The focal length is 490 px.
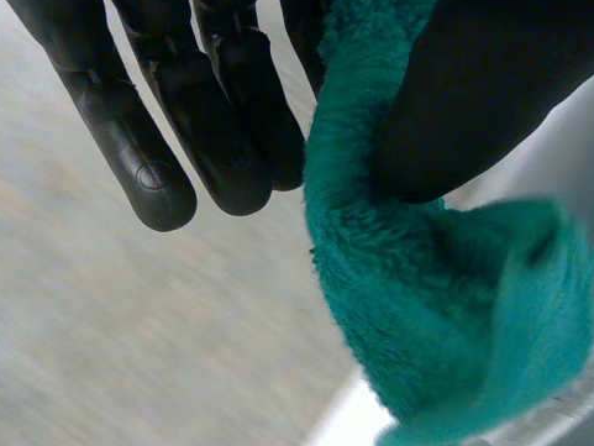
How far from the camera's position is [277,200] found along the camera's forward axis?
569mm

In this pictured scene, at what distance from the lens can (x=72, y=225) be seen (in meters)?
0.534

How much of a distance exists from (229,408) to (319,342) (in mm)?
126

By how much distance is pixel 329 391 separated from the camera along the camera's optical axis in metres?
0.569

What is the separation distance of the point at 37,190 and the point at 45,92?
11.2 cm

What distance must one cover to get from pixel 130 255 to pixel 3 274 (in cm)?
13.6

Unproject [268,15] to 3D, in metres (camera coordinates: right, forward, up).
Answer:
(-0.034, 0.576, 0.250)

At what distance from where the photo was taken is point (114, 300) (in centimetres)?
53.8

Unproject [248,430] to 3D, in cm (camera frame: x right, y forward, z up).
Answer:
(-5.5, 55.4, -23.6)

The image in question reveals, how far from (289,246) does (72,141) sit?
0.273m

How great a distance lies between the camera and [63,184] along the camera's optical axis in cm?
53.4

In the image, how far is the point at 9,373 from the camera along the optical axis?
0.519m

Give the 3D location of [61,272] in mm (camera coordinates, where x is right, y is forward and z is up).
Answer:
(-260, 531, -54)

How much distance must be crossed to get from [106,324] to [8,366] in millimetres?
111

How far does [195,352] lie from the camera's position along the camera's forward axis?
549mm

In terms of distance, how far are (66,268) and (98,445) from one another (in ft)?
0.647

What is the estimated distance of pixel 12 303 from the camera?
1.714 ft

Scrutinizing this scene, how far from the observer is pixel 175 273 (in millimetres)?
549
